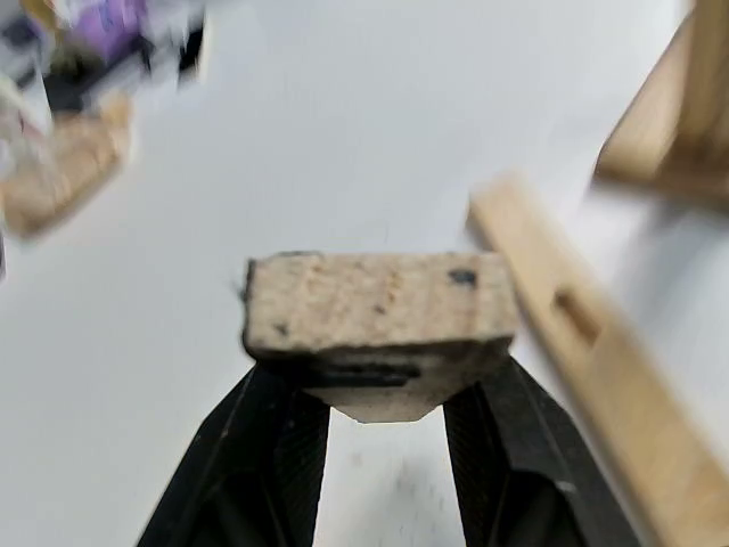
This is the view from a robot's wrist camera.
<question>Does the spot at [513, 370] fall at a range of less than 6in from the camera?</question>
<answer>Yes</answer>
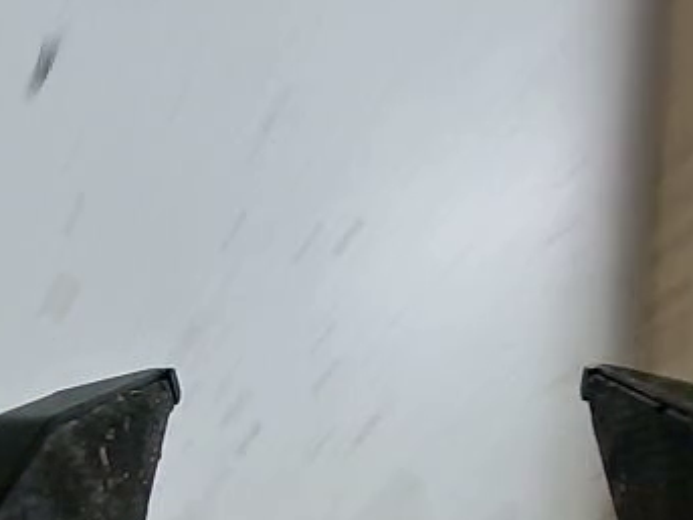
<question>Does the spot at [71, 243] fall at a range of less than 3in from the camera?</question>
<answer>No</answer>
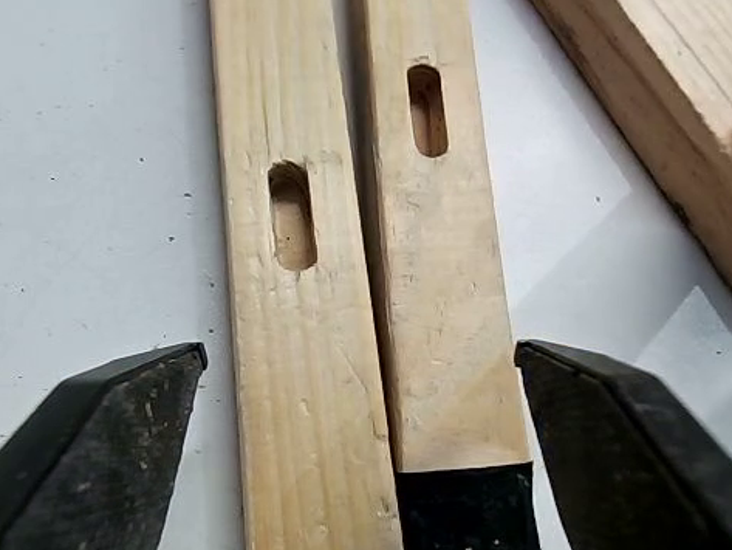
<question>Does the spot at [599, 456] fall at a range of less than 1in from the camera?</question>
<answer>No</answer>
